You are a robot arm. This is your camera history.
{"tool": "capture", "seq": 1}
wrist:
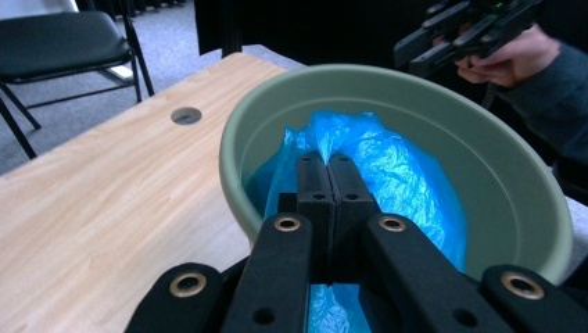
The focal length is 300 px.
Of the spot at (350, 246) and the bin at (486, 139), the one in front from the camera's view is the spot at (350, 246).
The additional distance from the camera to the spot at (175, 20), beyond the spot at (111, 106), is 74.8 cm.
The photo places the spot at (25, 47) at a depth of 90.4 cm.
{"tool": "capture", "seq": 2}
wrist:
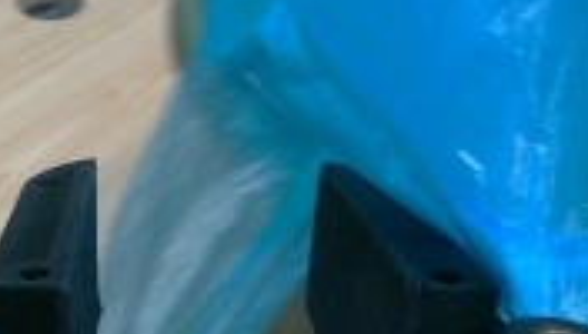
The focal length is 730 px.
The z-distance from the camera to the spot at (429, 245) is 8.4 cm.
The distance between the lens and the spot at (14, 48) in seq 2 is 46.4 cm.
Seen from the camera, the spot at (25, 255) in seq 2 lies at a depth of 7.6 cm.
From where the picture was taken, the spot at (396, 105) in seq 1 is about 28.2 cm away.
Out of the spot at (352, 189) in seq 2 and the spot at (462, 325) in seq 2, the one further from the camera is the spot at (352, 189) in seq 2.
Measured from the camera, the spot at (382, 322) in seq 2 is 8.3 cm away.
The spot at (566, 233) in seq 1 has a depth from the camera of 16.5 cm.
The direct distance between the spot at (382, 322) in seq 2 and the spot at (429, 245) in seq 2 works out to 1.0 cm.
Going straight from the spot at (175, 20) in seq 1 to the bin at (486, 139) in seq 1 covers 242.9 cm.
